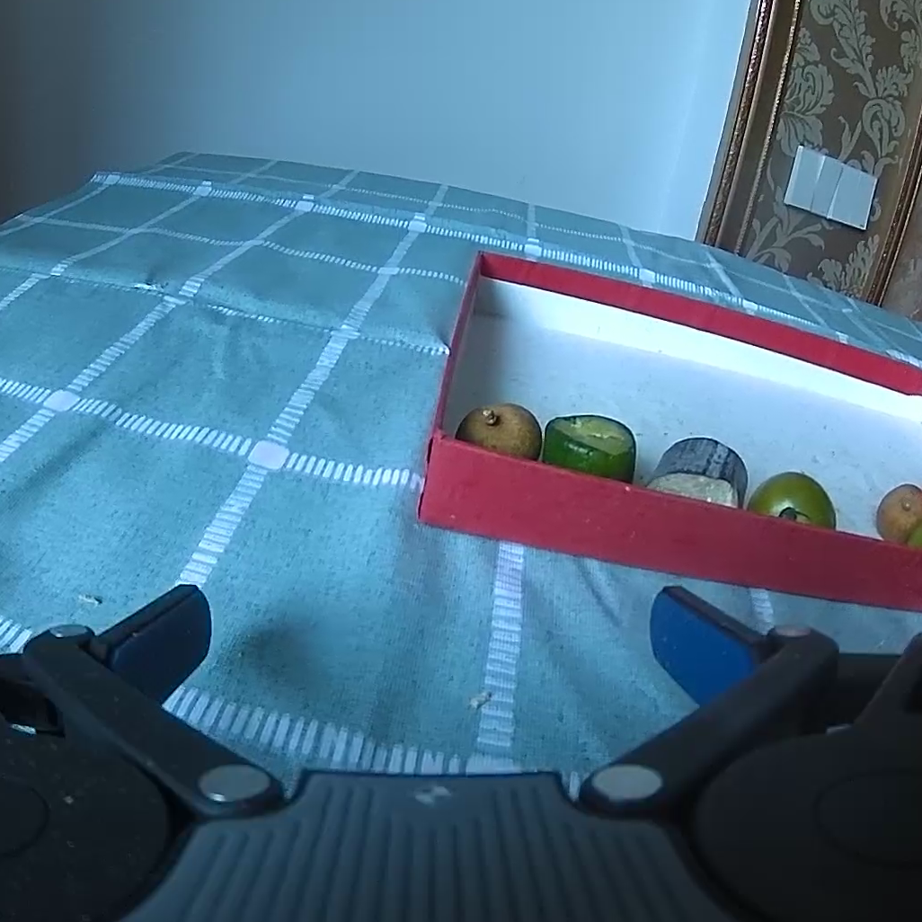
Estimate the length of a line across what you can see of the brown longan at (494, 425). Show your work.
Actual size: about 2.7 cm
Endpoints: (462, 419), (541, 436)
Apparent size = sqrt((541 - 462)^2 + (436 - 419)^2) = 81 px
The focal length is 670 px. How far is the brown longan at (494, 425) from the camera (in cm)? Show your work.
Distance from the camera = focal length * actual size / apparent size = 670 * 2.7 / 81 = 22.3 cm
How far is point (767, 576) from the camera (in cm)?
20.2
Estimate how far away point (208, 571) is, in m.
0.180
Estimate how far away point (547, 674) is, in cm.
16.9
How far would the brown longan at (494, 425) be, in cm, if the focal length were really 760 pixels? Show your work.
Distance from the camera = focal length * actual size / apparent size = 760 * 2.7 / 81 = 25.3 cm
